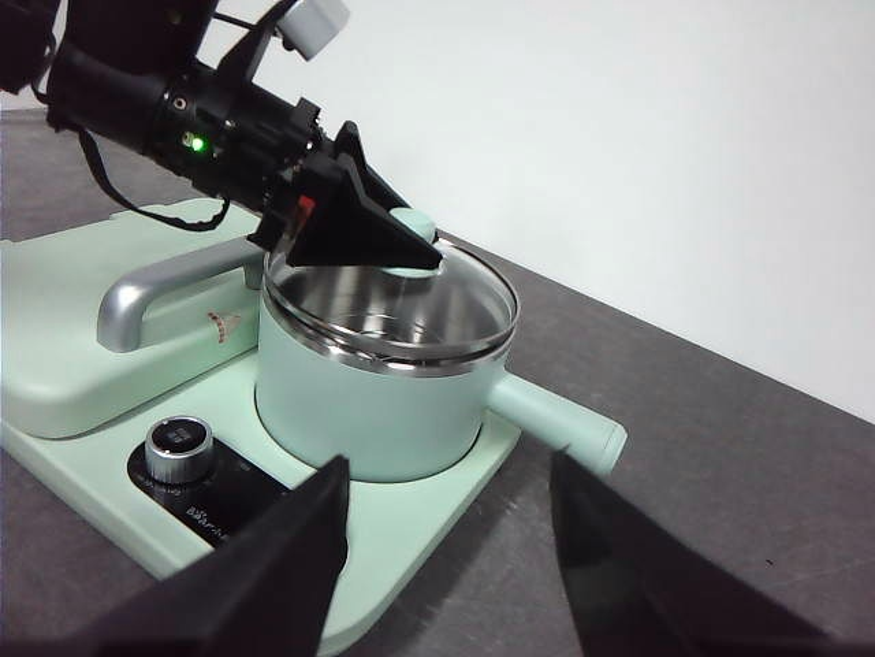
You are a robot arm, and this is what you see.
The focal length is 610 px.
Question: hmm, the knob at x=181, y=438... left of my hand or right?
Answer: Left.

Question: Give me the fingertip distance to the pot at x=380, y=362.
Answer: 19.7cm.

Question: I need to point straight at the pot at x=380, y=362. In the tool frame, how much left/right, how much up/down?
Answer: Left: 3.5cm and down: 5.9cm.

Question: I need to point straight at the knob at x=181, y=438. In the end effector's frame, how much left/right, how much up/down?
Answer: Left: 14.2cm and down: 10.1cm.

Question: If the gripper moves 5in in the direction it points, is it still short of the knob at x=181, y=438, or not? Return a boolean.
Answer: True

